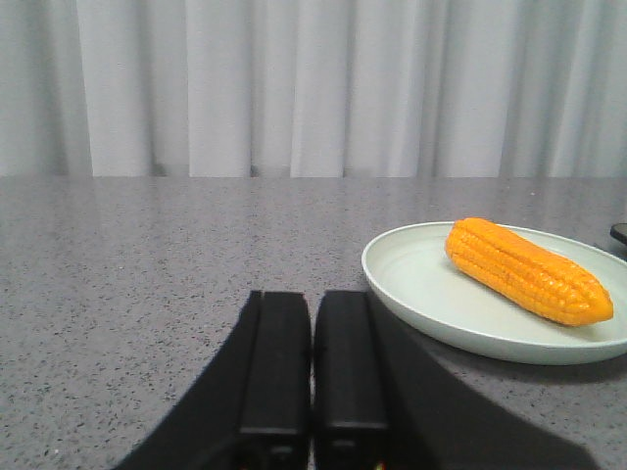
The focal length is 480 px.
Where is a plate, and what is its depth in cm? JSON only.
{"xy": [409, 271], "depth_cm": 39.5}
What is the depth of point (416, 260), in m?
0.414
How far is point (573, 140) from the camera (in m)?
0.738
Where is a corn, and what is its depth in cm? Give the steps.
Location: (536, 278)
Opposite edges: (517, 302), (543, 249)
Size in pixels = sqrt((543 - 517)**2 + (302 - 249)**2) = 59 px
Physical size ~ 4.3 cm
Depth = focal length * physical size / size in pixels = 480 * 4.3 / 59 = 35.0 cm
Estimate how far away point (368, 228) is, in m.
0.511
